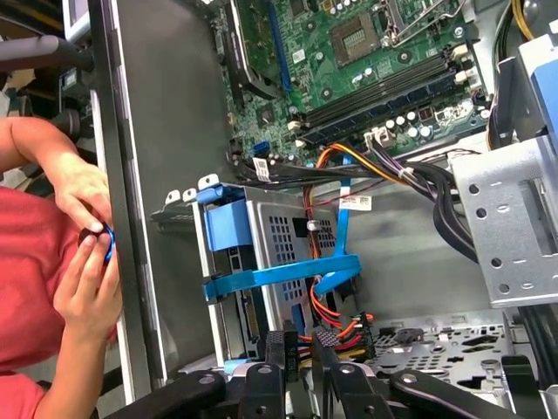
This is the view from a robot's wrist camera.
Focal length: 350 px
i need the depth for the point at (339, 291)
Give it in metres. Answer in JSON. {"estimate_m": 0.299}
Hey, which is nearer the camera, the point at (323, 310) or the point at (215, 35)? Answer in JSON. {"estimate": "point at (323, 310)"}
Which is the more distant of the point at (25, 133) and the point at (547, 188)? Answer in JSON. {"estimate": "point at (25, 133)"}
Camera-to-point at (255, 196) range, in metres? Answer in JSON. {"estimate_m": 0.230}
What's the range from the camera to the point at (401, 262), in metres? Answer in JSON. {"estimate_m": 0.315}
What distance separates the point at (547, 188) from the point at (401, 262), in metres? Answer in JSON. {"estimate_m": 0.195}
